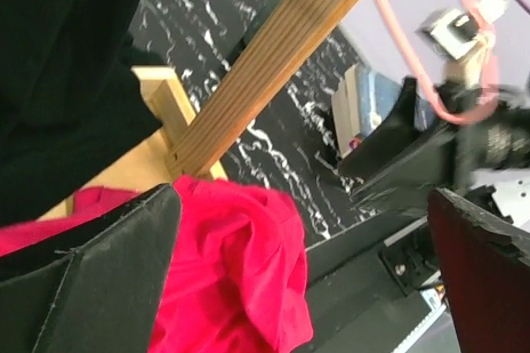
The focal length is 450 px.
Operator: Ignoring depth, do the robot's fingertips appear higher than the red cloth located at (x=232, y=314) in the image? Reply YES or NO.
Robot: YES
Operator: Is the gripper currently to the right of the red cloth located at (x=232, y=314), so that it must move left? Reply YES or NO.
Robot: YES
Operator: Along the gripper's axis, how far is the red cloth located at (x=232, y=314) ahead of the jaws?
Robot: 5.7 centimeters
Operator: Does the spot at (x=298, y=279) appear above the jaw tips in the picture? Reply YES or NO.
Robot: NO
